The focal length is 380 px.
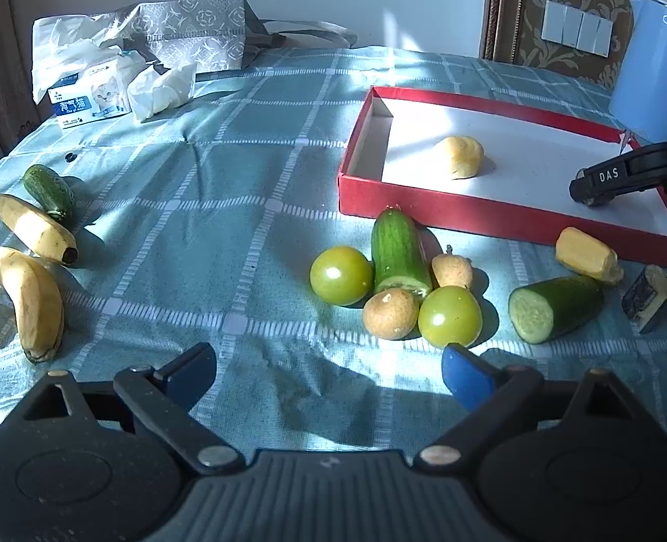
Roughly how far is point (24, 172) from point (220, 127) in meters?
0.275

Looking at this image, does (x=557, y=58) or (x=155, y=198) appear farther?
(x=557, y=58)

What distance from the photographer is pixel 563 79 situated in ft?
1.754

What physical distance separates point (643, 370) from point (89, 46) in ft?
2.234

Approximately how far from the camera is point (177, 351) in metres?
0.199

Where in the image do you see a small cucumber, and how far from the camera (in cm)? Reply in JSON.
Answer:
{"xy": [49, 191], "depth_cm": 26.7}

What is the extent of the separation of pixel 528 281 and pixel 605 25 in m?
0.739

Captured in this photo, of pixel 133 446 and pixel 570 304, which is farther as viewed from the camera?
pixel 570 304

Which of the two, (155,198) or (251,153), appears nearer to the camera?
(155,198)

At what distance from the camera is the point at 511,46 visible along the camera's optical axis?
606 mm

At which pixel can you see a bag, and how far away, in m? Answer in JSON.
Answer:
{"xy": [138, 64], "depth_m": 0.433}

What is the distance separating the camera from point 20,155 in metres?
0.388

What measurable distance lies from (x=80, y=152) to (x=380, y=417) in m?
0.437

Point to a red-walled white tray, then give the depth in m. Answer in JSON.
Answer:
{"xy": [495, 222], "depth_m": 0.247}

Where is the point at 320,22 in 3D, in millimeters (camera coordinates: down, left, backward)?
(-419, 21, -543)

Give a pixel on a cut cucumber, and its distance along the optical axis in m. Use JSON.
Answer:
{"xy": [553, 301], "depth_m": 0.183}

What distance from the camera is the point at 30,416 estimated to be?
0.206ft

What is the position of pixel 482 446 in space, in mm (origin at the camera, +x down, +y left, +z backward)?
(34, -29, -64)

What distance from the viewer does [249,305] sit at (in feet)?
0.720

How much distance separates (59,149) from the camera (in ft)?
1.248

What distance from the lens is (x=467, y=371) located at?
0.362 feet
